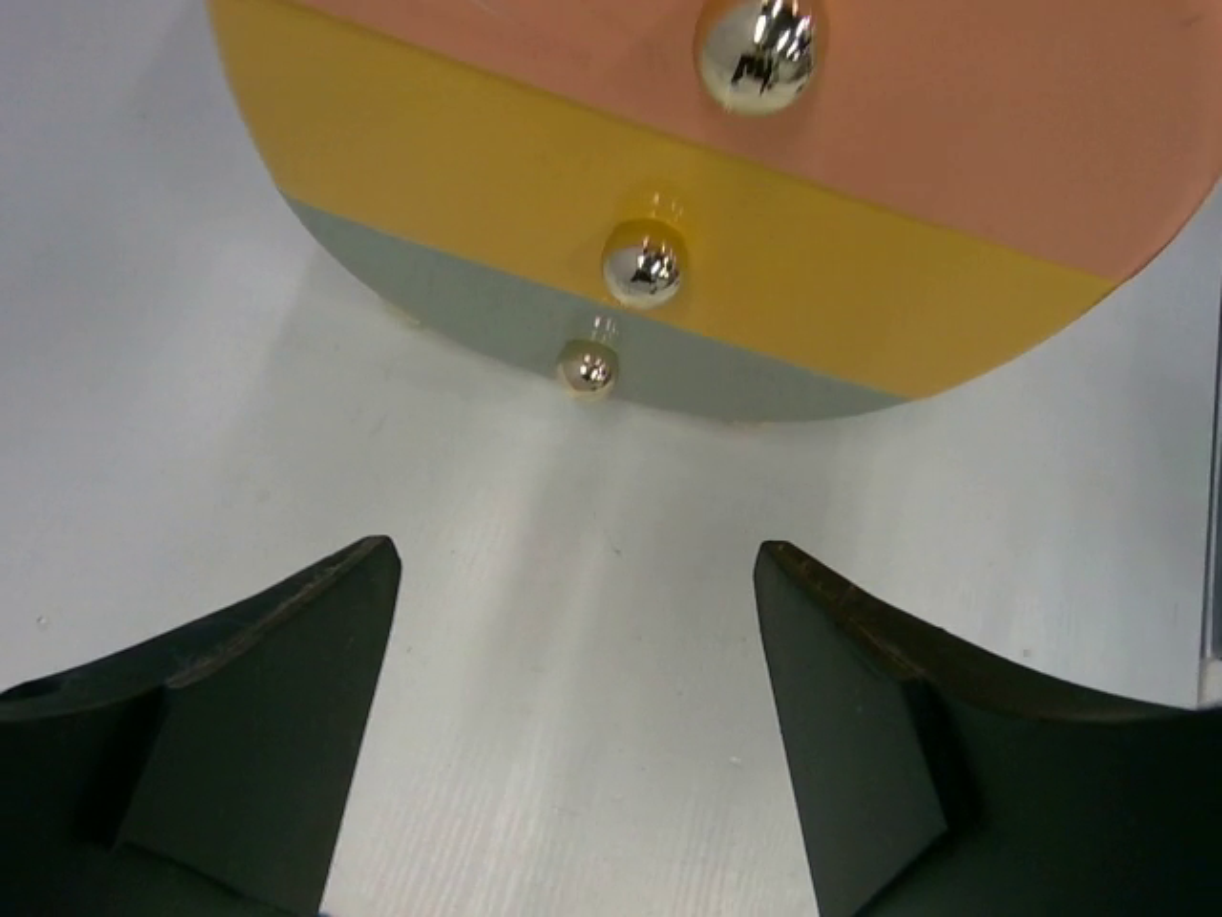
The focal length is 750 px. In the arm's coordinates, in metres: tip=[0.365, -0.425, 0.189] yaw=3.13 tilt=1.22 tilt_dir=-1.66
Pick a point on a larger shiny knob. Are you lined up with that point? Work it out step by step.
Larger shiny knob: at (753, 46)
Spot straight below the gripper: (506, 636)
Gap right in the image ≈ 0.020 m
Gap up in the image ≈ 0.080 m
Image right, in the arm's axes = (cos(yaw), sin(yaw)) = (cos(3.13), sin(3.13)) = (-1.000, 0.012)
Image up, in the arm's axes = (-sin(yaw), cos(yaw)) = (-0.012, -1.000)
Move = gap right · image right + gap up · image up = 0.020 · (-1.000, 0.012) + 0.080 · (-0.012, -1.000) = (-0.021, -0.080) m
New position = tip + move = (0.365, -0.425) + (-0.021, -0.080) = (0.344, -0.505) m
Length of the move = √((-0.021)² + (-0.080)²) = 0.083 m
Lined up (within 0.02 m)? 0.083 ≥ 0.02, so no
